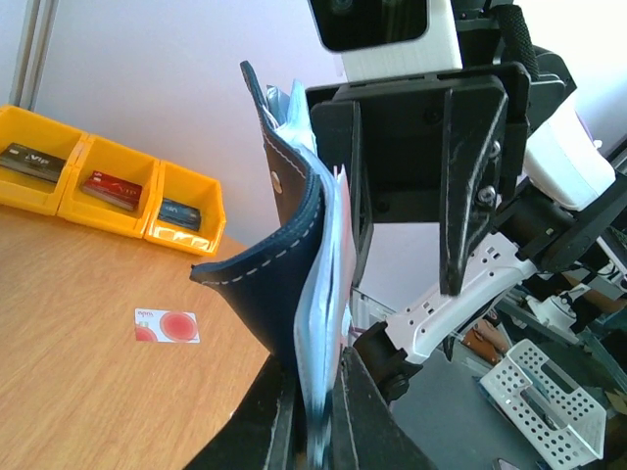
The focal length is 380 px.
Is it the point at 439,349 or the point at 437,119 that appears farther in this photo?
the point at 439,349

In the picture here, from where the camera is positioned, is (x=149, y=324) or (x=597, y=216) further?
(x=149, y=324)

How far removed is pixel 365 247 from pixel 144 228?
51.7 cm

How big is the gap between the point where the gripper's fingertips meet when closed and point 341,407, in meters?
0.031

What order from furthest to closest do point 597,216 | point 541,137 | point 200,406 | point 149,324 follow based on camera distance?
point 149,324 → point 200,406 → point 597,216 → point 541,137

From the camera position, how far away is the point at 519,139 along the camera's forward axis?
172mm

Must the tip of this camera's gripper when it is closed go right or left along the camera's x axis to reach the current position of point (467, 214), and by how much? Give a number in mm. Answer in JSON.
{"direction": "right", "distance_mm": 49}

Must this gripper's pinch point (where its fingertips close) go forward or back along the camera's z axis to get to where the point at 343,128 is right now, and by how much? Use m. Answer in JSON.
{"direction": "forward", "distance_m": 0.058}

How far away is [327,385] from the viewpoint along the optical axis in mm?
74

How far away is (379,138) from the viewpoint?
0.172 meters

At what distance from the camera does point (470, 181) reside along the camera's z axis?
126mm

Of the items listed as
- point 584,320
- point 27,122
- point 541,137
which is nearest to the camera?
point 541,137

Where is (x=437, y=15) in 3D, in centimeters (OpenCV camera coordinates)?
(4.9, -8.4, 14.7)

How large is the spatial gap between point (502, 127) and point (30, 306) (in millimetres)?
518

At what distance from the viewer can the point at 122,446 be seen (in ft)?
1.260

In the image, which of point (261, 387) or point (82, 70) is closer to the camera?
point (261, 387)

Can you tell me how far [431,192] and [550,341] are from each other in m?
1.407

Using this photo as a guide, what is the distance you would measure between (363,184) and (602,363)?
11.728 feet

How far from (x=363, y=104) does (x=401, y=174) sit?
0.039m

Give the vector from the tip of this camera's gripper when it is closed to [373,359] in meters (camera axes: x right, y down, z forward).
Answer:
(0.084, 0.136, 0.415)

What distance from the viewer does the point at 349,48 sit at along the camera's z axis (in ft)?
0.515

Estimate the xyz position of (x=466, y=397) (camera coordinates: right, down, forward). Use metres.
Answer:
(0.311, 0.328, 0.757)

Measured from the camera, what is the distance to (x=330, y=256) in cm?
7.7

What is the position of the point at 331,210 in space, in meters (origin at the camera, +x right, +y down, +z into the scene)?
(0.004, -0.005, 0.080)

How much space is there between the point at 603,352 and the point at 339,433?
11.878 feet

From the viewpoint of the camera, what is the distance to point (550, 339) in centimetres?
129.4

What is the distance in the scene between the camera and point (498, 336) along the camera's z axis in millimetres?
1013
